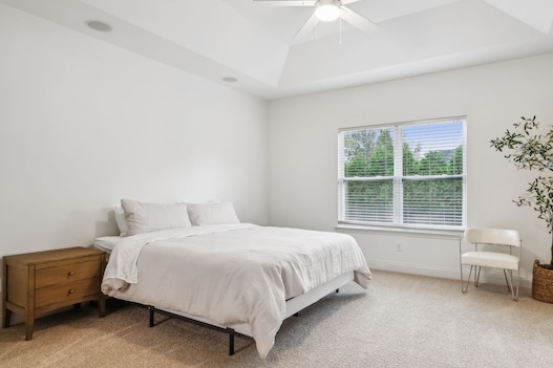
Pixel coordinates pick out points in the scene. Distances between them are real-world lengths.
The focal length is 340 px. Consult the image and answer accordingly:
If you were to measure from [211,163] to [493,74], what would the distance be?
3.84 m

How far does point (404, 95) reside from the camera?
4.73 m

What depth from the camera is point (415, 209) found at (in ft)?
15.4

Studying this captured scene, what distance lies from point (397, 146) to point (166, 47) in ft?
10.7

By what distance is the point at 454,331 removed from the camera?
275cm

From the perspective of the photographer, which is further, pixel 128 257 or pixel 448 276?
pixel 448 276

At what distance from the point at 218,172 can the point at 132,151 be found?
1390 millimetres

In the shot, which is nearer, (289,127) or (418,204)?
(418,204)

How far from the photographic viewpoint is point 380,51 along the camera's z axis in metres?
4.16

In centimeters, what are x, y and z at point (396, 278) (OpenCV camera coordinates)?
(156, 123, 439)

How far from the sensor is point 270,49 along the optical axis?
4.58 m

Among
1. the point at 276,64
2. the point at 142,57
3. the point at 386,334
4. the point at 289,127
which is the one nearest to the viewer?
the point at 386,334

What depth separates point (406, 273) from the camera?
182 inches

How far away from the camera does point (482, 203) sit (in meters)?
4.18

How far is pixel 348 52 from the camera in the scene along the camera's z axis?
436 cm

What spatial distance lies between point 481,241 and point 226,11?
387cm

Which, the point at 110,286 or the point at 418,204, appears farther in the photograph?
the point at 418,204

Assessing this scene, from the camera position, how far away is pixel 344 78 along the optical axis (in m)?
4.69

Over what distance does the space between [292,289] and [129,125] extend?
107 inches

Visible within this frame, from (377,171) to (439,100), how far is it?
125cm

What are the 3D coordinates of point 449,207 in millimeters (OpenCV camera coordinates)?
(2290, 306, 4449)

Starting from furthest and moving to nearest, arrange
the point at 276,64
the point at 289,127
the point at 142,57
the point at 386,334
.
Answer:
the point at 289,127, the point at 276,64, the point at 142,57, the point at 386,334

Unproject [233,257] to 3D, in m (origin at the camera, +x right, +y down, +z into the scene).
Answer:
(-0.31, 0.54, 2.49)
